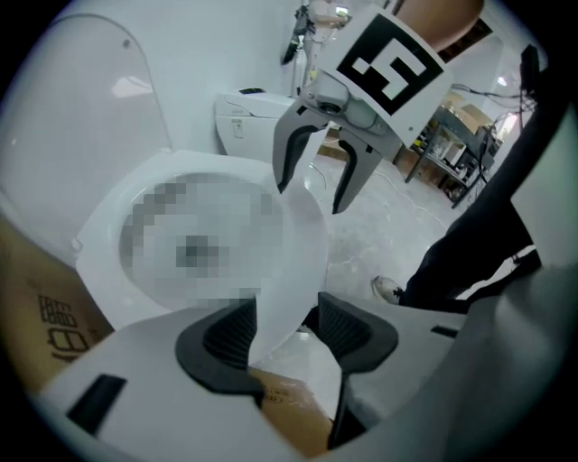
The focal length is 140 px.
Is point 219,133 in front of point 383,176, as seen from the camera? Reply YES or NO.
YES.
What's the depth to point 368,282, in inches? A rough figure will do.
About 22 in.
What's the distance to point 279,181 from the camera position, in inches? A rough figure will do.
About 6 in.
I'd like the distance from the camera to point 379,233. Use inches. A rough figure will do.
About 29 in.
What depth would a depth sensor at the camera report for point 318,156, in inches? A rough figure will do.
About 47 in.
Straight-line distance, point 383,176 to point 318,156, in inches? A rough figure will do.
About 27 in.
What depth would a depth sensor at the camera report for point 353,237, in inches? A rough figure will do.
About 27 in.
